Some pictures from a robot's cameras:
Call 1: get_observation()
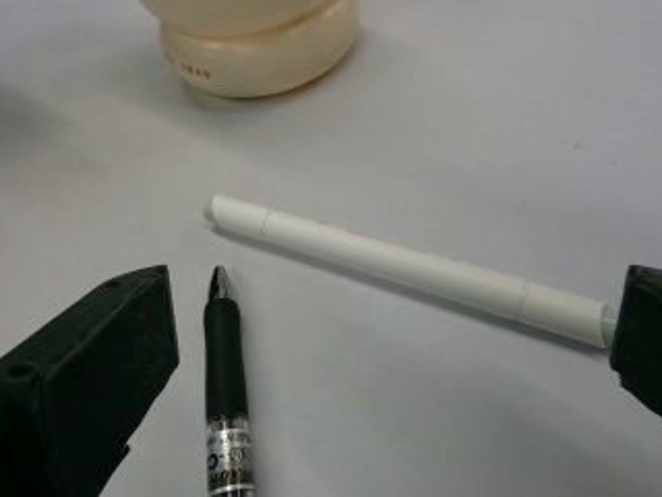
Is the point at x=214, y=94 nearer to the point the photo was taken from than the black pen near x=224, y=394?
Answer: no
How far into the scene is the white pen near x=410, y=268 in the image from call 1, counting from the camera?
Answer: 14.4 centimeters
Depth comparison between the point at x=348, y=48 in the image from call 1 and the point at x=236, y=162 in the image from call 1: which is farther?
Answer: the point at x=348, y=48 in the image from call 1
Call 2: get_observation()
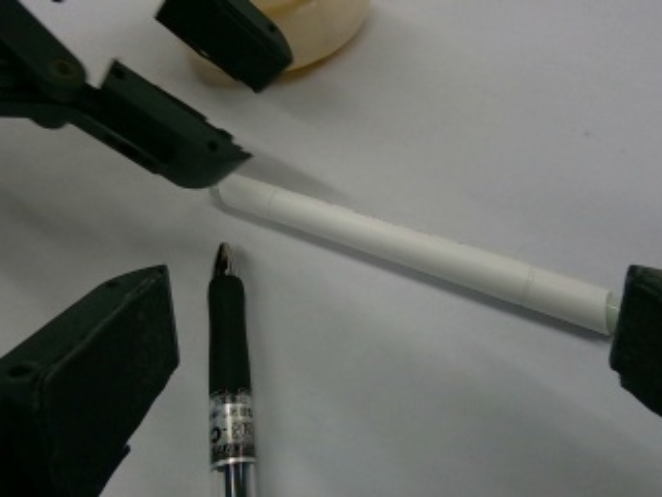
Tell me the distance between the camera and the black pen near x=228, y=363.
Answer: 13.0 centimeters
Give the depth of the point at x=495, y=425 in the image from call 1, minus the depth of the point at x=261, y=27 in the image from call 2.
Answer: -2.7 centimeters
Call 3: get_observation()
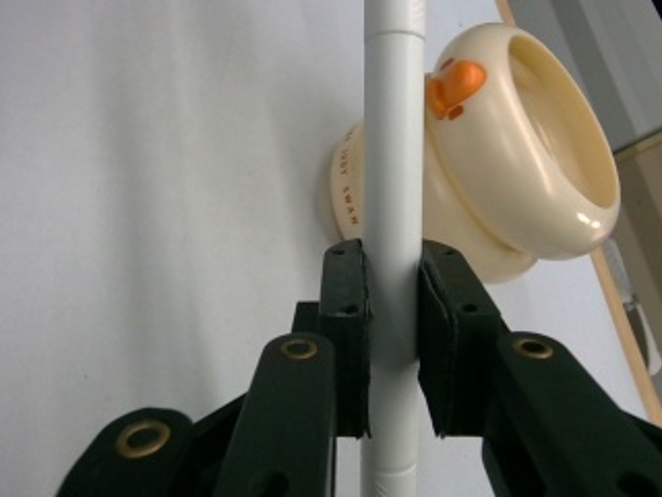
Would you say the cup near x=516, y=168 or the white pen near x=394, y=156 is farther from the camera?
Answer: the cup
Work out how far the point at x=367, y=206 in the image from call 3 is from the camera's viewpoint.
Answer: 9.4 centimeters
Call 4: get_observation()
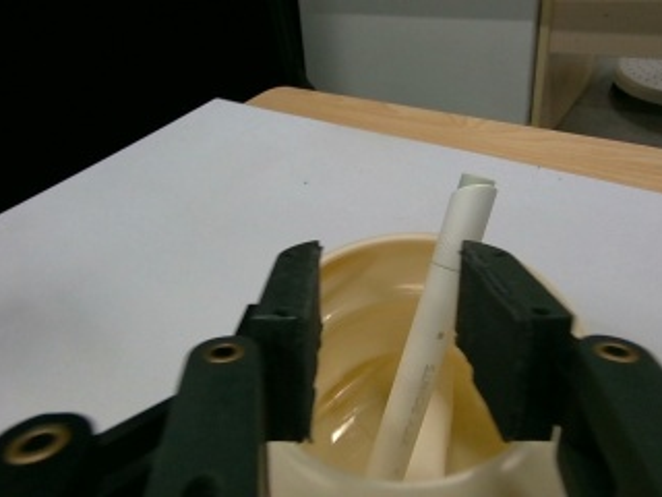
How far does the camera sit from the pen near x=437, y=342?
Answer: 13.4 centimeters
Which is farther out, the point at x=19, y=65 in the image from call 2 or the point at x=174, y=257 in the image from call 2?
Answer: the point at x=174, y=257 in the image from call 2
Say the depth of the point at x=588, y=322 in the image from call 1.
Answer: 12.4 centimeters
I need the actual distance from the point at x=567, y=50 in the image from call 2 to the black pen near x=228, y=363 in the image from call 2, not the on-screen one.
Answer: 20.2 centimeters
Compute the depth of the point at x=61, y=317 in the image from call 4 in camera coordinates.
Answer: 30.8 centimeters
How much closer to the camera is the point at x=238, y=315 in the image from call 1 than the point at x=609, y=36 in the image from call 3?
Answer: 117.9 centimeters
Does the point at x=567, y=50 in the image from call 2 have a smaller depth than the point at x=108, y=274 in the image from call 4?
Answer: yes
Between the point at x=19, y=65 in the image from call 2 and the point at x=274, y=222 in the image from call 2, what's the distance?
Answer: 8.9 centimeters
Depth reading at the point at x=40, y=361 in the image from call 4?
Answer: 28.0 centimeters
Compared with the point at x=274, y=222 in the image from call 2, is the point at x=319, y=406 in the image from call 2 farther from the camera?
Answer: no
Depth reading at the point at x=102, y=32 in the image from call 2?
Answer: 27.0 centimeters
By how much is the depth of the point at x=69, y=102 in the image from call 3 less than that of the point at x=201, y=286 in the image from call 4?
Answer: 14.3 centimeters
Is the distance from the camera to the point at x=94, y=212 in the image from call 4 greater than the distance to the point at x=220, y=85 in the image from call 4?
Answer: no
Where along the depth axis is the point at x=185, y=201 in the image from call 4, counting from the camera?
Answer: 39.3 centimeters
